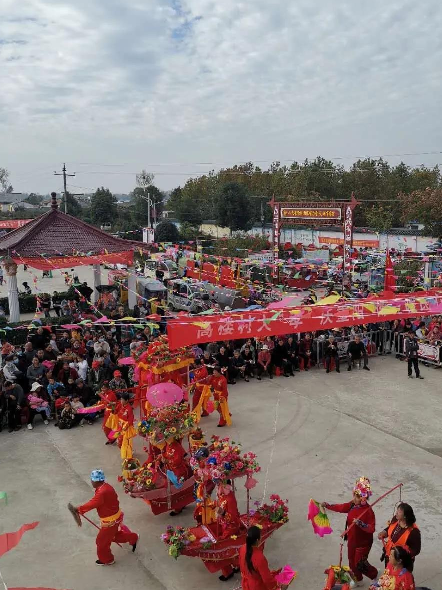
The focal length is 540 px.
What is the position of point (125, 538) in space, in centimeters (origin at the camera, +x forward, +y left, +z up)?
(661, 117, -298)

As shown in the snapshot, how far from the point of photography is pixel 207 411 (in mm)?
11075

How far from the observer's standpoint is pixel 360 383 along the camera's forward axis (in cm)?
1341

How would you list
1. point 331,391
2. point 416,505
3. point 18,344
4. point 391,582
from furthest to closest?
point 18,344, point 331,391, point 416,505, point 391,582

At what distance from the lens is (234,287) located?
936 inches

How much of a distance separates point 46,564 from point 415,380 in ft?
32.9

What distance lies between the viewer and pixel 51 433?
10640 mm

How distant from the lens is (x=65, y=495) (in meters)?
8.21

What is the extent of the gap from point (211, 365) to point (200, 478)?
17.1 feet

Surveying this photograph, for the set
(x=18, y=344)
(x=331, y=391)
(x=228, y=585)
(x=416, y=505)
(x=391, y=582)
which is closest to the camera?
(x=391, y=582)

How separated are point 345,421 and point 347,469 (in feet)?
7.06

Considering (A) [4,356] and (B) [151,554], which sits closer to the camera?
(B) [151,554]

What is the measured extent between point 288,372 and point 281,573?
29.1 feet

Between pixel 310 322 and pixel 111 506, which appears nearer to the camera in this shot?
pixel 111 506

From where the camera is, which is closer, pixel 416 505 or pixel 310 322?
pixel 416 505

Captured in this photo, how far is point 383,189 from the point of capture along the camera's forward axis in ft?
169

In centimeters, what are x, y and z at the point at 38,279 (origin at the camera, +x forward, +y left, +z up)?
(3418, 1145, 99)

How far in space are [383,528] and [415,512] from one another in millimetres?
745

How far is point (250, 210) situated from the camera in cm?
5134

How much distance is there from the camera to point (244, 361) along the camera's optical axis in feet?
45.8

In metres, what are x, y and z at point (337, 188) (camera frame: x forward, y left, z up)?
(54.04, -11.72, 10.79)

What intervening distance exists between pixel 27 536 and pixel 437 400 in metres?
8.99

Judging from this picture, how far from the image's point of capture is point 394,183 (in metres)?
51.2
